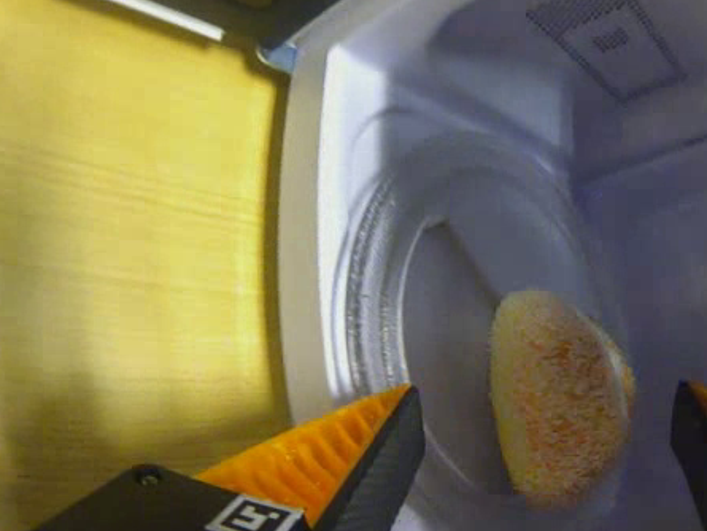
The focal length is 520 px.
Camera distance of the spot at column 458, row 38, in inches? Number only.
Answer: 7.5
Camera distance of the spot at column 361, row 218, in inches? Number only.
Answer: 7.6
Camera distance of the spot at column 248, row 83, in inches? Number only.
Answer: 8.8
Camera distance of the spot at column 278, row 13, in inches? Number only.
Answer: 7.6
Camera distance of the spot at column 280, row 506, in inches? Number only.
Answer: 3.7
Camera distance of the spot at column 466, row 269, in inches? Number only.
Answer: 8.6
